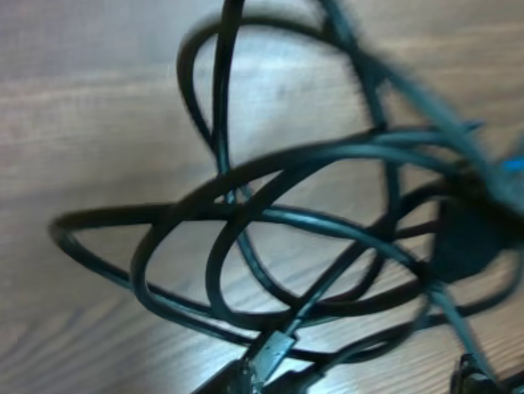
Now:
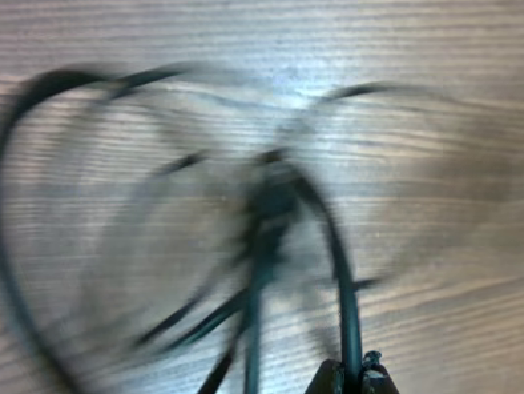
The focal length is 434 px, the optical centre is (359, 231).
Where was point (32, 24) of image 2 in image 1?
[19, 27]
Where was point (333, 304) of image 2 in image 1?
hidden
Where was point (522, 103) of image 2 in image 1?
[513, 24]
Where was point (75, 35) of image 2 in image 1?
[63, 31]
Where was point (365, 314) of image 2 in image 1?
hidden
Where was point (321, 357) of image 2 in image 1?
hidden
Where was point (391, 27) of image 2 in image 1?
out of view
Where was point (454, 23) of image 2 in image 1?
out of view
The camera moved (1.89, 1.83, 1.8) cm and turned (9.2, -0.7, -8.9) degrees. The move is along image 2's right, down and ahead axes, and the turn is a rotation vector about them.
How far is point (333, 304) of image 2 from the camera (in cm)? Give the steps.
In image 1: hidden, so can't triangulate
Estimated depth: about 36.9 cm
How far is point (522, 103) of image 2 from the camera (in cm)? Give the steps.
In image 1: (513, 24)
Lens distortion: small
With the camera's turn undone = (513, 24) rotated by (-9.2, 0.7, 8.9) degrees = (534, 128)
Shift in y = 128 - 103 = 25 px
Pixels from centre = 128 - 231 = -103 px
Depth = (focal length * move down - pixels from centre * move ahead) / shift = (434 * 1.83 - (-103) * 1.8) / 25 = (794.22 - (-185.4)) / 25 = 979.62 / 25 = 39.2 cm
